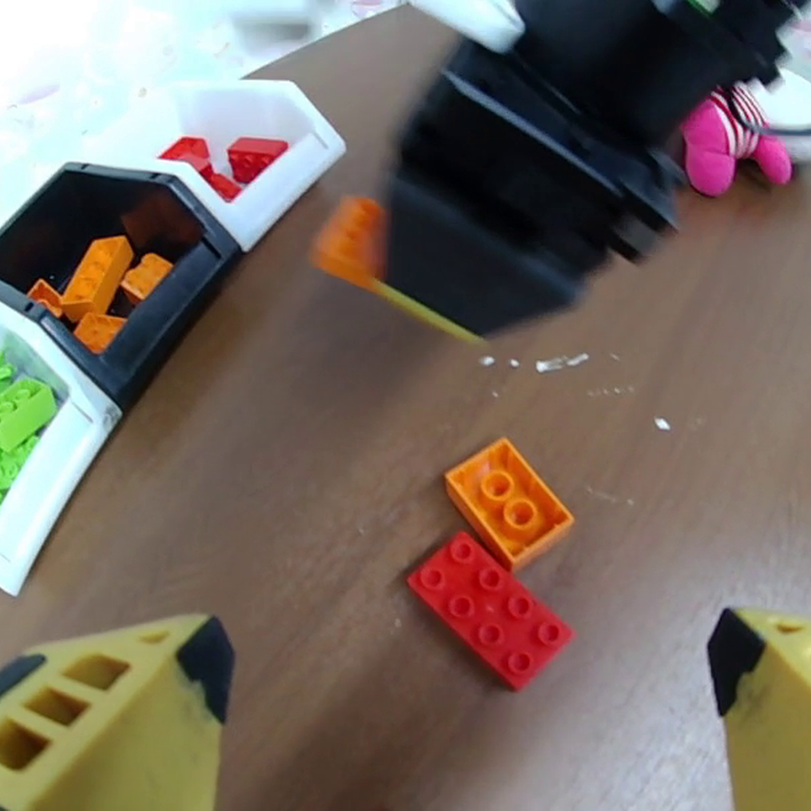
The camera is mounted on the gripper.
In the camera's view, shifting the gripper which way, right or left, would narrow the sideways gap to the pink plush toy?
right
Suppose the pink plush toy gets towed away from the red lego at pixel 491,608. Which side of the pink plush toy is at the back, right or left?
left
Pulling a blind down over this picture from the top, which disappears first: the loose orange lego at pixel 510,500 or the pink plush toy?
the pink plush toy
With fake shallow focus locked on the nearest part of the scene, which of the pink plush toy or the red lego at pixel 491,608 would look crisper?
the red lego
